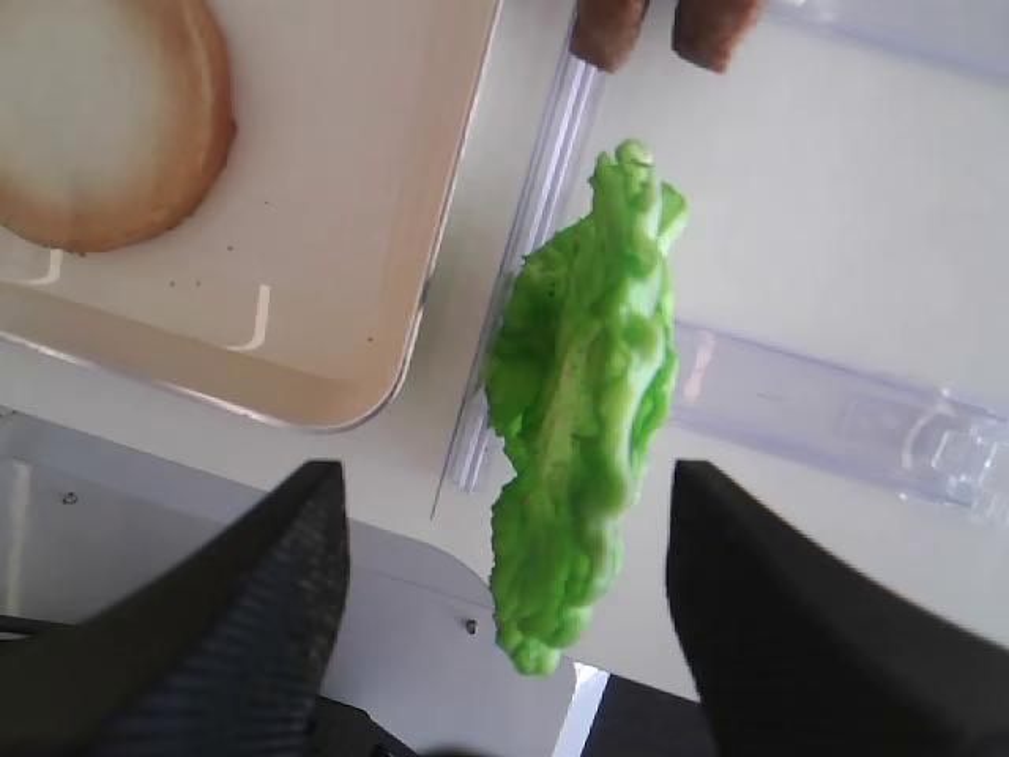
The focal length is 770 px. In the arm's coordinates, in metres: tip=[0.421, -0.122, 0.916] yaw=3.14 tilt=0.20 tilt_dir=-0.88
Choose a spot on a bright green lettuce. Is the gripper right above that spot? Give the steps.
Bright green lettuce: at (584, 358)
Spot straight below the gripper: (553, 348)
Error right in the picture ~ 0.011 m
Error up in the picture ~ 0.020 m
Picture right, in the arm's axes = (cos(yaw), sin(yaw)) = (cos(3.14), sin(3.14)) = (-1.000, 0.002)
Picture up, in the arm's axes = (-sin(yaw), cos(yaw)) = (-0.002, -1.000)
Move = error right * picture right + error up * picture up = 0.011 * (-1.000, 0.002) + 0.020 * (-0.002, -1.000) = (-0.011, -0.020) m
New position = tip + move = (0.421, -0.122) + (-0.011, -0.020) = (0.410, -0.142) m
Length of the move = sqrt((-0.011)**2 + (-0.020)**2) = 0.023 m
Lined up (within 0.02 m)? 0.023 >= 0.02, so no
